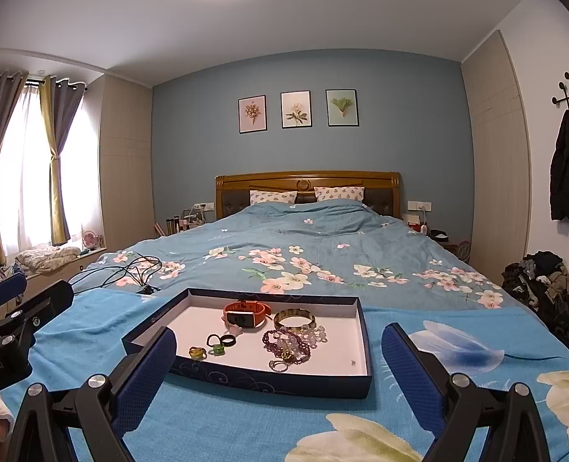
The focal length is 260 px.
depth reading for the dark blue tray located at x=276, y=379 - 21.4 cm
distance camera to the orange watch located at x=245, y=313 - 34.5 cm
the spot at pixel x=396, y=183 depth - 216.8 cm
the blue cloth located at x=235, y=439 camera depth - 15.9 cm
the blue cloth located at x=235, y=439 / the dark blue tray located at x=276, y=379 distance - 7.3 cm
the spot at pixel x=306, y=63 z-depth - 220.3 cm
